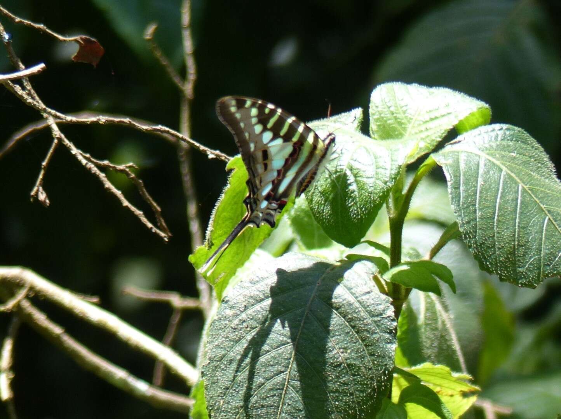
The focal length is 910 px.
Q1. Give the 3D distance separating the green stem at (398, 231) and the thin twig at (101, 363). In m, please. Tell me briefly.
A1. roughly 0.134 m

Q2. Quick one: the swallowtail butterfly at (270, 158) or the thin twig at (101, 363), which is farther out from the camera? Tell me briefly.
A2. The thin twig, it's more distant.

Q3. Give the depth of pixel (518, 146) relative to the camera. In m, please. Tell me briefly.
A3. Around 0.262 m.

Q4. Tell me the distance from the camera to the green stem at (398, 231). In m, please. Tell me briefly.
A4. That's 0.262 m.

Q5. For the log: distance between the swallowtail butterfly at (270, 158) and pixel (518, 146), in m? Tell me briefly.
A5. About 0.075 m, straight-line.

